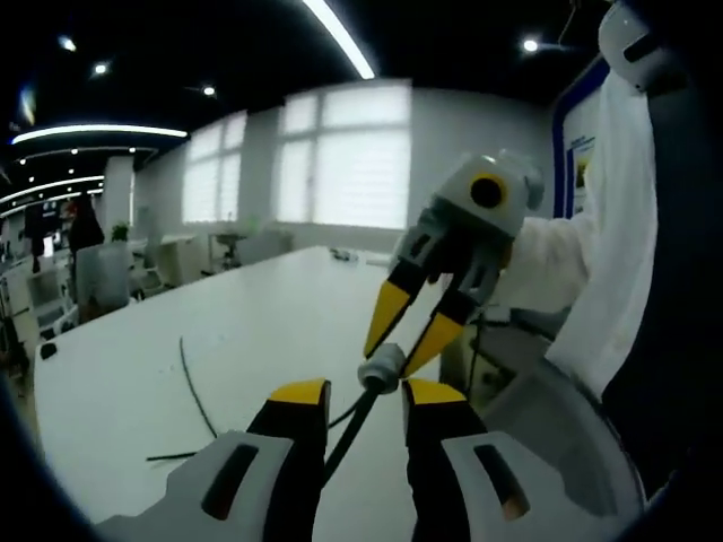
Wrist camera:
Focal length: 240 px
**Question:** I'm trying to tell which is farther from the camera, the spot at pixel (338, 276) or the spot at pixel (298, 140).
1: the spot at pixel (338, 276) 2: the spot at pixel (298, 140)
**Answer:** 2

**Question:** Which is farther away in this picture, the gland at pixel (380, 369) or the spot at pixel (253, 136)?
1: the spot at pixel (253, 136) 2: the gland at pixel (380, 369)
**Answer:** 1

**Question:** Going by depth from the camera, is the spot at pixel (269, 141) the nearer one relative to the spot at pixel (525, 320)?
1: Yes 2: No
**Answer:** 2

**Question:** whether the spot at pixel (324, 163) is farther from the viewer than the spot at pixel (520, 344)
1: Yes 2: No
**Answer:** 1

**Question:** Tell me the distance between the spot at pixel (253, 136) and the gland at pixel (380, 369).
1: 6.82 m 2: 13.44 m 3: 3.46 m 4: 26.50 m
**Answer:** 3

